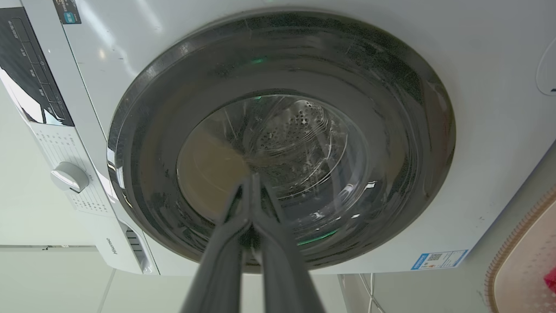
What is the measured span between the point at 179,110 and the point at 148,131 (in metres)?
0.050

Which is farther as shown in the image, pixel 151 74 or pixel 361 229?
pixel 361 229

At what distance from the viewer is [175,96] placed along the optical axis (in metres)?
0.308

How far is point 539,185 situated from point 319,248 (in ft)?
1.398

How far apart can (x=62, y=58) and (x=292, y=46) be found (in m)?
0.298

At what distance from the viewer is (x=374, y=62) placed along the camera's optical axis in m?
0.327

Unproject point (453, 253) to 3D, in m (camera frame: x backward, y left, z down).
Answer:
(-0.670, -0.414, 0.231)

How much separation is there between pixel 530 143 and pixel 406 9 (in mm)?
365

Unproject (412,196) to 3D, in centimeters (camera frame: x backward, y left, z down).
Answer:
(-46.9, -22.0, 6.7)

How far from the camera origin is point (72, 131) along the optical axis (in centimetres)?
39.2

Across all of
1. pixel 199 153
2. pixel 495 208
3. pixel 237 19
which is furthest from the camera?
pixel 495 208

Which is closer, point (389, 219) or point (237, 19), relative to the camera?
point (237, 19)

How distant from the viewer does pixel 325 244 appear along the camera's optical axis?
1.774 feet

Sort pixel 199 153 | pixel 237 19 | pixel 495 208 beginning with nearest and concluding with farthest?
1. pixel 237 19
2. pixel 199 153
3. pixel 495 208

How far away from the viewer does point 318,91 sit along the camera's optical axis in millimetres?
345

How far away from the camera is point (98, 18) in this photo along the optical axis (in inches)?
11.37

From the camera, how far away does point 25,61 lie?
333 mm

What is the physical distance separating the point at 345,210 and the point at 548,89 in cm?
35.4

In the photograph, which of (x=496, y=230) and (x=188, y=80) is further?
(x=496, y=230)

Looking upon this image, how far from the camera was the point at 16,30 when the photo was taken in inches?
12.16

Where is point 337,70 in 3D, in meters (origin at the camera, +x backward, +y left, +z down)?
(-0.327, -0.067, -0.099)

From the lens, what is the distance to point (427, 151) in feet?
1.360

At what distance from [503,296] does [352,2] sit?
1.697ft
